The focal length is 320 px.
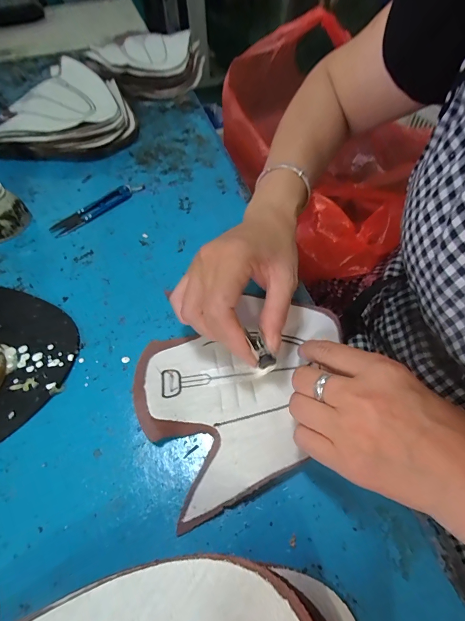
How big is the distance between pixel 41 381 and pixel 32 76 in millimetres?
727

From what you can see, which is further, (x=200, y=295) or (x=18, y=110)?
(x=18, y=110)

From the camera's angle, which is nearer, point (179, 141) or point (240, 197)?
point (240, 197)

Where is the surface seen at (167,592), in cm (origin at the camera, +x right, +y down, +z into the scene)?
(-3.2, 13.7, 15.7)

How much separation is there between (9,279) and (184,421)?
0.243 metres

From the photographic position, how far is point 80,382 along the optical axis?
0.265 metres

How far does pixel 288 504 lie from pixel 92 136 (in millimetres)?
508

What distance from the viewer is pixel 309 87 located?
33.6 cm

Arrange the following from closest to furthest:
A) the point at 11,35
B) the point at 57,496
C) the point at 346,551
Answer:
the point at 346,551 < the point at 57,496 < the point at 11,35

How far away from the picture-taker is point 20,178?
44.8 cm

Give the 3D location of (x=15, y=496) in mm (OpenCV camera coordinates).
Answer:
(-146, 125, 218)

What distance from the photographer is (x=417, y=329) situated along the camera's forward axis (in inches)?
10.94

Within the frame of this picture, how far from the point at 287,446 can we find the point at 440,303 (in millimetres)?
142

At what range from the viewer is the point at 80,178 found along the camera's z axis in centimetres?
44.2

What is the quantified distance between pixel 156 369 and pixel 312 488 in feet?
0.476

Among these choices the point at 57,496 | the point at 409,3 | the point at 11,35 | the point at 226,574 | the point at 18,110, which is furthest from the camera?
the point at 11,35

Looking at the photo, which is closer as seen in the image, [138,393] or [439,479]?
[439,479]

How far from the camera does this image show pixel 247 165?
1.708ft

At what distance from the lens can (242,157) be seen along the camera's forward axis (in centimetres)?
51.1

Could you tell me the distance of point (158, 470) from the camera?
22.6 centimetres

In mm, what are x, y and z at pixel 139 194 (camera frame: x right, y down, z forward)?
(-119, -149, 414)

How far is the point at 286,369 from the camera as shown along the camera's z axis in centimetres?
26.3

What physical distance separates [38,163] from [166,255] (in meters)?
0.288
